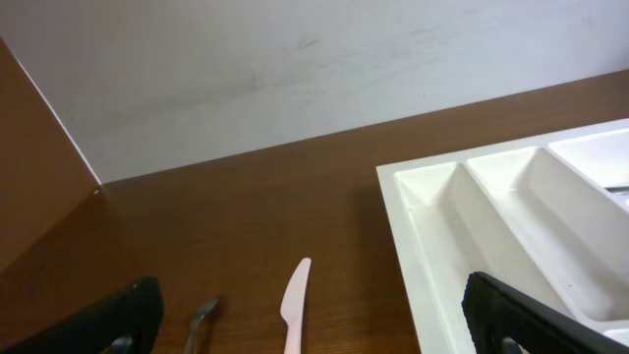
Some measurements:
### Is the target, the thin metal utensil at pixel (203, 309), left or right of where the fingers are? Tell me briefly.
I'm going with left.

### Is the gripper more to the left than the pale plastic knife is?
No

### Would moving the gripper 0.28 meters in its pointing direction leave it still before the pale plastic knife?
No

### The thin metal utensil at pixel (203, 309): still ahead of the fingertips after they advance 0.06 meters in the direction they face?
Yes

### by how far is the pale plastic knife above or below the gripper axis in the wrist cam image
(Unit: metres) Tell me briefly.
The pale plastic knife is 0.164 meters down.

